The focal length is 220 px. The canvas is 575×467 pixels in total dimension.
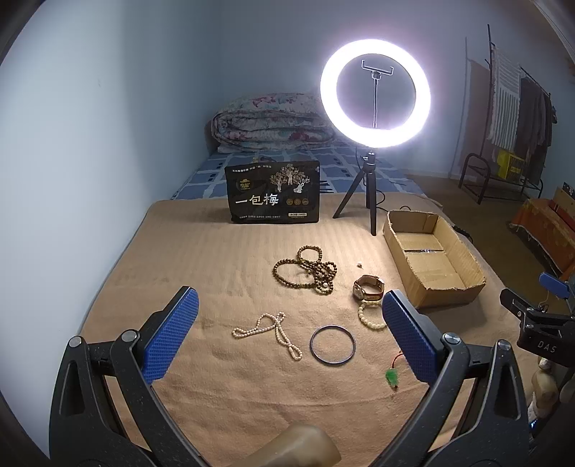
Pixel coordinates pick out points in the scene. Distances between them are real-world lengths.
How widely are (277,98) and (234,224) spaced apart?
0.884 metres

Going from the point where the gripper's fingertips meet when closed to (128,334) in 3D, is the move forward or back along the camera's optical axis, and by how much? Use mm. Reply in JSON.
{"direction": "back", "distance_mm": 67}

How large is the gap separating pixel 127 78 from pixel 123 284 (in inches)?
22.12

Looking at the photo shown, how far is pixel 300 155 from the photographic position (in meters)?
1.139

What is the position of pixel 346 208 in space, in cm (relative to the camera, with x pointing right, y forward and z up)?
(17.3, 64.4, 5.3)

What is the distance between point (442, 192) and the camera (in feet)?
5.084

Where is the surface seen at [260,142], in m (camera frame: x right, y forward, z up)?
(-0.154, 1.182, 0.474)

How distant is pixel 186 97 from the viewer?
814 millimetres

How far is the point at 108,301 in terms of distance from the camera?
13.21 inches

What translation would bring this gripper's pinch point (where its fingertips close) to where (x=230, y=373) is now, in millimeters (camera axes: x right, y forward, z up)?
(-84, 131, -178)

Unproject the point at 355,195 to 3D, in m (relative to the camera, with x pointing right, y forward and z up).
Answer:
(0.225, 0.714, 0.105)

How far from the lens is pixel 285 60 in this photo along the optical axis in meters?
1.275

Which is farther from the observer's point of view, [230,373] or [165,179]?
[165,179]

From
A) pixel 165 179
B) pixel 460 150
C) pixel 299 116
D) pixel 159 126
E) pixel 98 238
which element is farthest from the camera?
pixel 460 150

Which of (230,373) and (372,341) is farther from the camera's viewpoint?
(372,341)

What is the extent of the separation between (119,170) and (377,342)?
2.304 ft

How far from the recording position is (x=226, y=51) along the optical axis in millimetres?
1203

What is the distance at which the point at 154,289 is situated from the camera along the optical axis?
1.251ft

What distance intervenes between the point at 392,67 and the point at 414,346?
1.663 ft

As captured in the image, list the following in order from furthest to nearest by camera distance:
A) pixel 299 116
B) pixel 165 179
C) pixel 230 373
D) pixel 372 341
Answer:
pixel 299 116 > pixel 165 179 > pixel 372 341 > pixel 230 373

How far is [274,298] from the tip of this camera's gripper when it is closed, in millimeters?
269

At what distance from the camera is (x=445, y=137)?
1618 mm

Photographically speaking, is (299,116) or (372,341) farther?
(299,116)

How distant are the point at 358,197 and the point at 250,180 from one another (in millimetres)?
366

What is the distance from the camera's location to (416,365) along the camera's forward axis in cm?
6.5

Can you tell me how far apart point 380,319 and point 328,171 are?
72.3cm

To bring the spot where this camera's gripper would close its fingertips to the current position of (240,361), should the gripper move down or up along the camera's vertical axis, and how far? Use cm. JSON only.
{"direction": "down", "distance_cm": 16.5}
